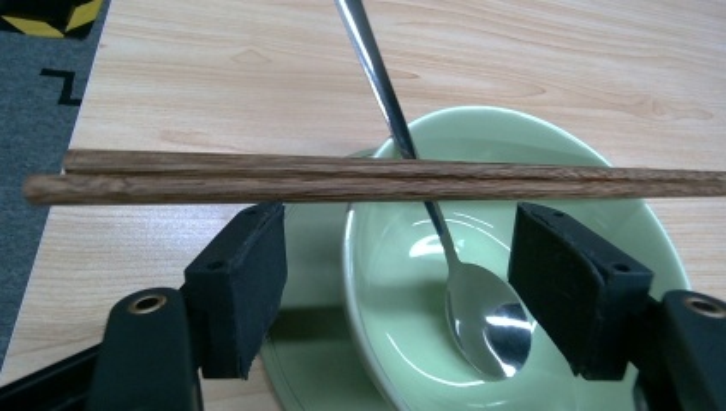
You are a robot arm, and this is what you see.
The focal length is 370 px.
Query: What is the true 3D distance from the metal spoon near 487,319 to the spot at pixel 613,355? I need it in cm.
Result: 7.3
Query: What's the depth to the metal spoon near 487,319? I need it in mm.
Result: 141
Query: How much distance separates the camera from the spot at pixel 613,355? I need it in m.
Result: 0.069
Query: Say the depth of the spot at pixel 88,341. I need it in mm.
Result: 136
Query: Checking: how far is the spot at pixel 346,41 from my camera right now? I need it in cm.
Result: 23.7
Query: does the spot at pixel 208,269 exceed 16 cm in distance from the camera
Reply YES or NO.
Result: NO
